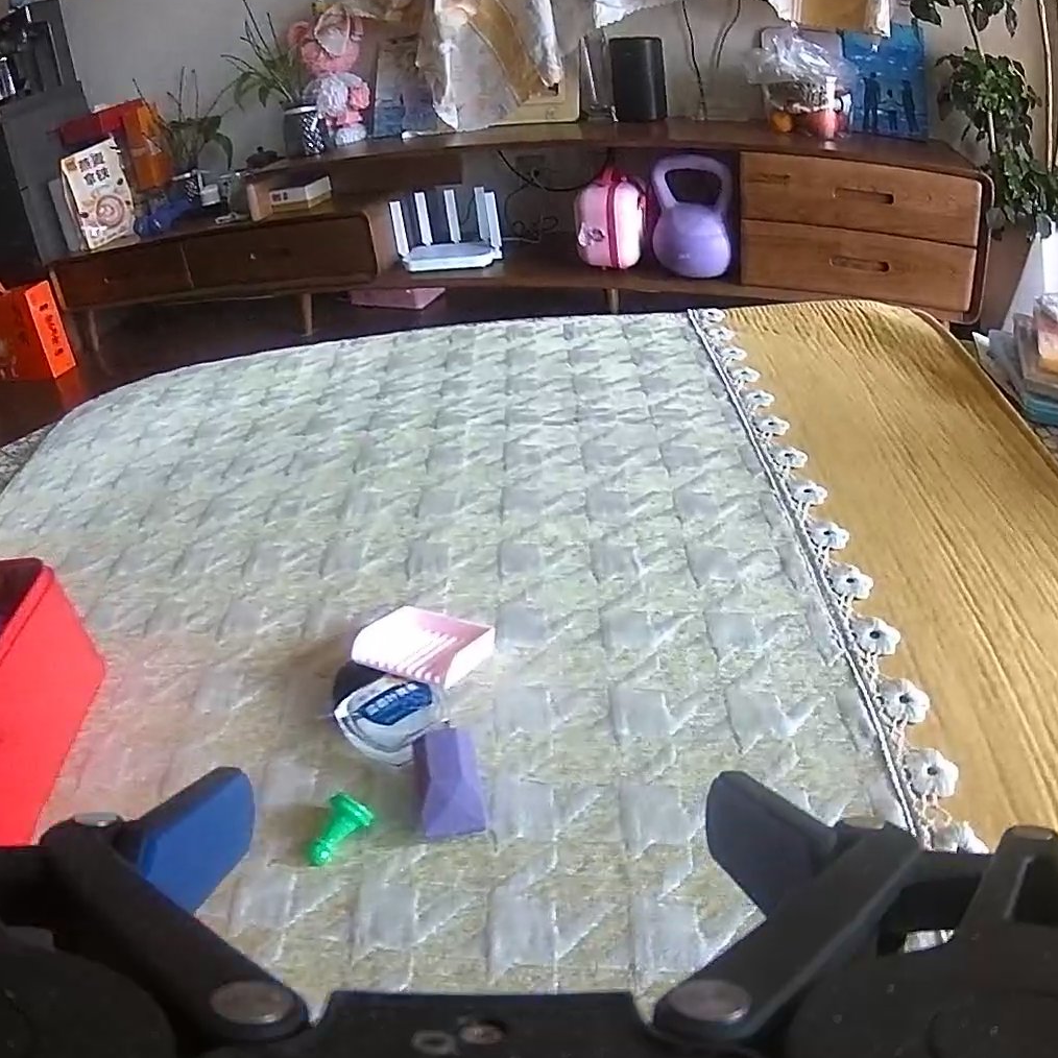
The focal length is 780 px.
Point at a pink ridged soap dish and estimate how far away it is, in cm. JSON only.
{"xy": [425, 648], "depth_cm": 30.2}
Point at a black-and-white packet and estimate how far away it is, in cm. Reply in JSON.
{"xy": [388, 711], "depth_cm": 27.9}
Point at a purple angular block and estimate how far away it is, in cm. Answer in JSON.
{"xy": [451, 784], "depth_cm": 25.2}
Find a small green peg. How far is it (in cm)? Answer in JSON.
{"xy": [339, 827], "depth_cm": 25.1}
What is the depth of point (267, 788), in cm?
27.7
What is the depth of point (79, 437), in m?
0.524
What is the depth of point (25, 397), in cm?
205.0
